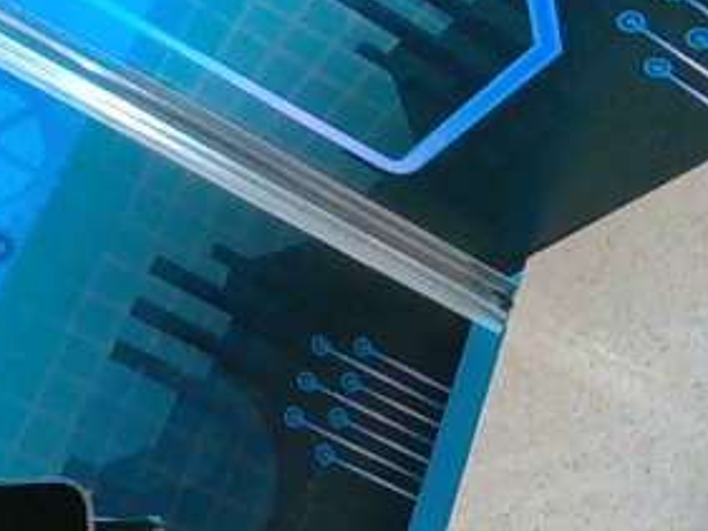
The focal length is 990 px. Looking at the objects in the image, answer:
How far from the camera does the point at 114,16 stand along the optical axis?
0.824 metres

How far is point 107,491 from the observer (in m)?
0.774

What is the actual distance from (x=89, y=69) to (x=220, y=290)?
0.742 ft

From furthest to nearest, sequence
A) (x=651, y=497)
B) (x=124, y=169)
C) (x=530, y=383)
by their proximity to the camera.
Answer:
1. (x=124, y=169)
2. (x=530, y=383)
3. (x=651, y=497)

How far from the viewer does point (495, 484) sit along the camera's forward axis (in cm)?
77.8

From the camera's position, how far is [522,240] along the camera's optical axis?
0.906 metres

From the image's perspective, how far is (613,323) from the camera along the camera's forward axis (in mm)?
748

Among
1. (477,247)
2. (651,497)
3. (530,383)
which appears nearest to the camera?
(651,497)

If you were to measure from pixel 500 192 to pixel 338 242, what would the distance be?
158 millimetres

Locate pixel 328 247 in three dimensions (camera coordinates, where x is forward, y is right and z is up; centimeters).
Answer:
(93.9, -2.6, 1.6)

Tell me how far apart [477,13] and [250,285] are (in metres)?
0.317

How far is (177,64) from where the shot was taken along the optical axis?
0.851 meters

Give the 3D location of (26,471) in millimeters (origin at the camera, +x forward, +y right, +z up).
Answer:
(750, -260, -164)

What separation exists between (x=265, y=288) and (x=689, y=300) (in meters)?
0.366

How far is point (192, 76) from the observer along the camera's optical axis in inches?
33.86

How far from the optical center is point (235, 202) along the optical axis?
2.981ft

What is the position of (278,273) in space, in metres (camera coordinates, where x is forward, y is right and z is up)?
(0.907, -0.070, -0.007)

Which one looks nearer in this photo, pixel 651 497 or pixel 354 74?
pixel 651 497

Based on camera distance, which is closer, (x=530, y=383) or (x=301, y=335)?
(x=530, y=383)

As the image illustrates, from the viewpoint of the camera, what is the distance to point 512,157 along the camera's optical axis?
2.687ft

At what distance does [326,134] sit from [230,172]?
9.4 cm

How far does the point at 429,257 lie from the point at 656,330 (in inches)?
11.36
